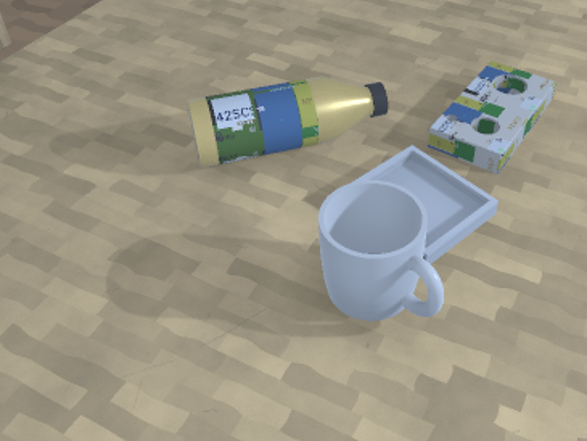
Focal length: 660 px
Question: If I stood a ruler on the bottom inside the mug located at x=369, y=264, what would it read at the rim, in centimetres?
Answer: Around 6.6cm

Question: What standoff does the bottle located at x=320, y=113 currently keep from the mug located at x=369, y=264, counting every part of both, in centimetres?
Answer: Around 11.1cm

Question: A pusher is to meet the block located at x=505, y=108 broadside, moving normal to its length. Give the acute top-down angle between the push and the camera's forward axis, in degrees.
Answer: Around 53°

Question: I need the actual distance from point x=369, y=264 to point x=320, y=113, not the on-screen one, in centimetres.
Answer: Around 18.5cm

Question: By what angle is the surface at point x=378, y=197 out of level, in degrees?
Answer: Around 90°

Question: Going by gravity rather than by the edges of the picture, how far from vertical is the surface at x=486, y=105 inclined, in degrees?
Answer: Around 90°

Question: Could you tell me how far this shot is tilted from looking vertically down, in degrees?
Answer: Around 44°

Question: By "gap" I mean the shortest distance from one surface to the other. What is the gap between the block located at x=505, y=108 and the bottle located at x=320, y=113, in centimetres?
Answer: Around 4.1cm

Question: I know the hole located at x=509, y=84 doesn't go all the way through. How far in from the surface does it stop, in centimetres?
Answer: Around 1.5cm

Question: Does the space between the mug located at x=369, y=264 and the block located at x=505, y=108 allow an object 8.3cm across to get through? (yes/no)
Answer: Yes

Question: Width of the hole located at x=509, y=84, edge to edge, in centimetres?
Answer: Around 3.3cm

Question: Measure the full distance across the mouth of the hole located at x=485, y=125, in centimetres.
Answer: Around 2.5cm

